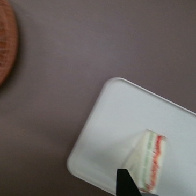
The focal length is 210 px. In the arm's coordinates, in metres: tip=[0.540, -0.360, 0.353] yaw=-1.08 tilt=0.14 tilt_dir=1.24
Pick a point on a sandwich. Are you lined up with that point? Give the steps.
Sandwich: pixel (148, 158)
Where the gripper would land: (80, 116)
Error right in the picture ≈ 0.151 m
Error up in the picture ≈ -0.086 m
Picture right, in the arm's axes = (cos(yaw), sin(yaw)) = (cos(-1.08), sin(-1.08)) = (0.471, -0.882)
Picture up, in the arm's axes = (-sin(yaw), cos(yaw)) = (0.882, 0.471)
Move = error right × picture right + error up × picture up = 0.151 × (0.471, -0.882) + (-0.086) × (0.882, 0.471) = (-0.005, -0.174) m
Goal = tip + move = (0.540, -0.360) + (-0.005, -0.174) = (0.535, -0.534) m
Distance to move = √((-0.005)² + (-0.174)²) = 0.174 m
Lined up (within 0.02 m)? 0.174 ≥ 0.02, so no
